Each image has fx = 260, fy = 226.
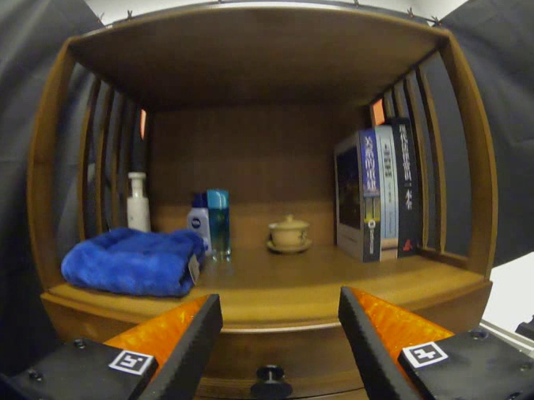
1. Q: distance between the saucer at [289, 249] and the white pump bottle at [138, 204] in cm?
~32 cm
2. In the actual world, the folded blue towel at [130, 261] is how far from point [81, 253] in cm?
~8 cm
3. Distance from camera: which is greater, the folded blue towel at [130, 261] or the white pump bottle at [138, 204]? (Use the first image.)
the white pump bottle
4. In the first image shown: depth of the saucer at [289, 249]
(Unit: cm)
~50 cm
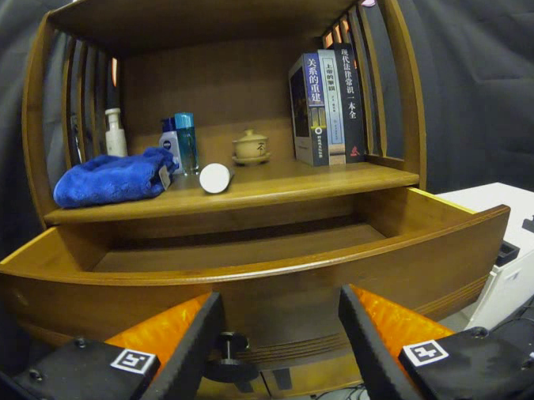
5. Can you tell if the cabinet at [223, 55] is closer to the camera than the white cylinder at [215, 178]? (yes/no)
no
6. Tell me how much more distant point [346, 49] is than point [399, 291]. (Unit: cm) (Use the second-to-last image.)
~7 cm
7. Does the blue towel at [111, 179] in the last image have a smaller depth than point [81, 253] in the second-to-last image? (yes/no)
no
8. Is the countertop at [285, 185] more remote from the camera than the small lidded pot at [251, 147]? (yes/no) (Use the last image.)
no
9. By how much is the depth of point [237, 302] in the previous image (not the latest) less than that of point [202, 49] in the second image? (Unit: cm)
28 cm
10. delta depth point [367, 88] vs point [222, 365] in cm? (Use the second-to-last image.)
~26 cm
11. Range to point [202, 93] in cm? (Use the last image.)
~60 cm
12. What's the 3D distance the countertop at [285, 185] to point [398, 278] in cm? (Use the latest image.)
~22 cm
